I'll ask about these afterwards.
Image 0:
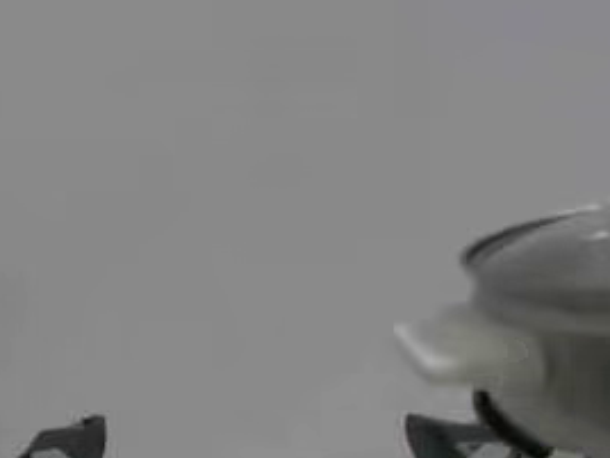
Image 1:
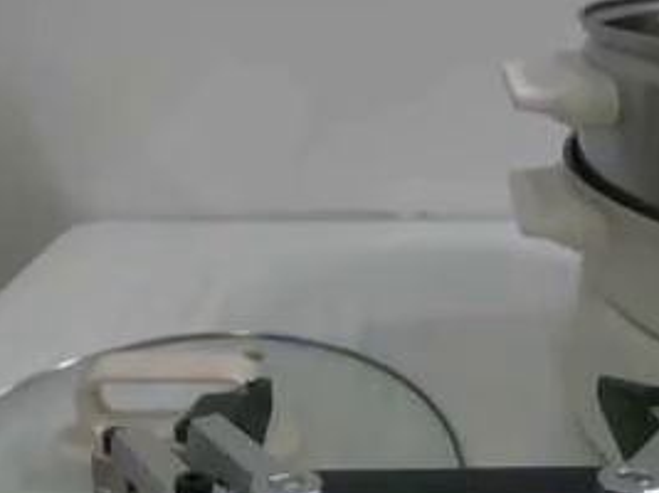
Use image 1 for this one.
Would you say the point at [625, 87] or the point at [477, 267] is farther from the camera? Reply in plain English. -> Measured from the camera, the farther of the point at [625, 87] and the point at [477, 267] is the point at [477, 267].
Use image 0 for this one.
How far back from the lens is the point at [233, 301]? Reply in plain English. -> From the lens, the point at [233, 301] is about 0.638 m away.
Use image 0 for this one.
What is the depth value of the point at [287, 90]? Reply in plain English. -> The distance between the lens and the point at [287, 90] is 0.627 m.
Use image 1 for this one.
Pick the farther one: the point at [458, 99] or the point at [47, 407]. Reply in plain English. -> As for the point at [458, 99] and the point at [47, 407], the farther away is the point at [458, 99].
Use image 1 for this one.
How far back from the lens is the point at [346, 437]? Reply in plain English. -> The distance between the lens and the point at [346, 437] is 0.449 m.
